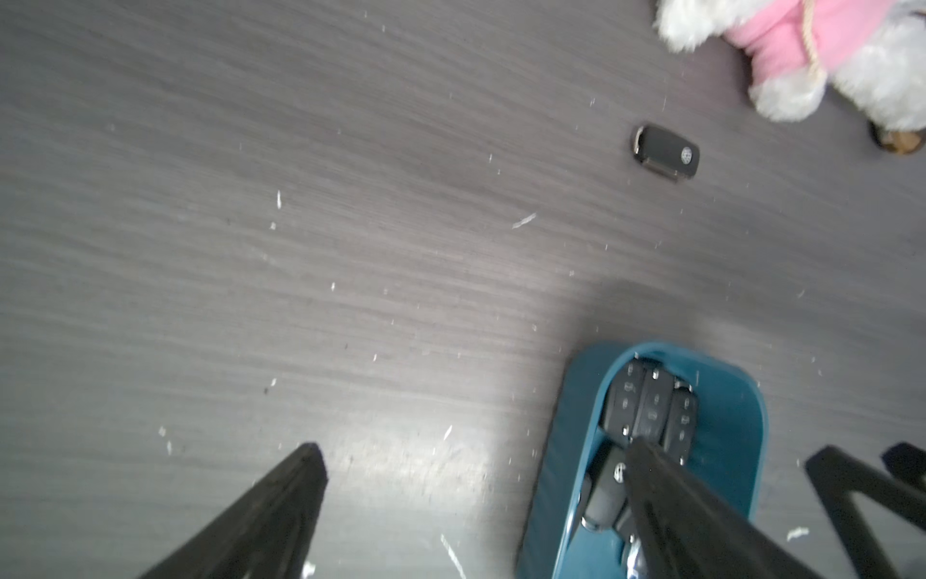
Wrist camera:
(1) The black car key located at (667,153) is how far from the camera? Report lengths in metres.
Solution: 0.296 m
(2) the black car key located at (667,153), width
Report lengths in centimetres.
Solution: 3.9 cm
